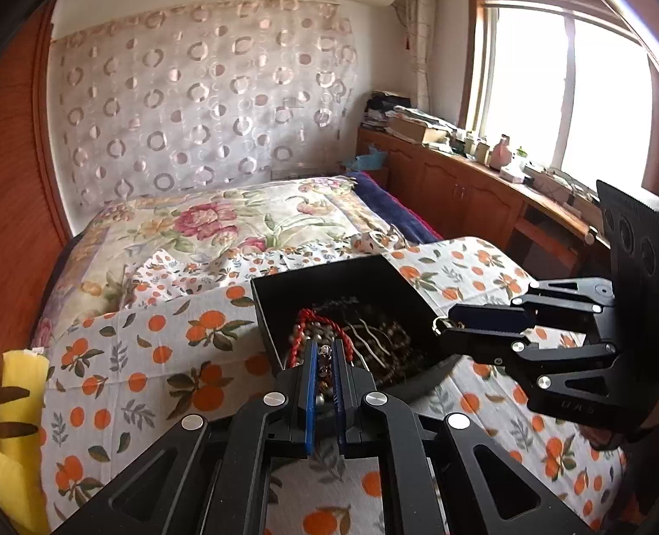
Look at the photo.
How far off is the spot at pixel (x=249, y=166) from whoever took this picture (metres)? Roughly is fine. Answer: Approx. 1.9 m.
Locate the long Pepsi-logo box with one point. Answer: Not in the image.
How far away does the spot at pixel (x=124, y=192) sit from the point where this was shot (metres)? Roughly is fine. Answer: Approx. 1.5 m.
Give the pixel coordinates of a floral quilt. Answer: (x=222, y=229)
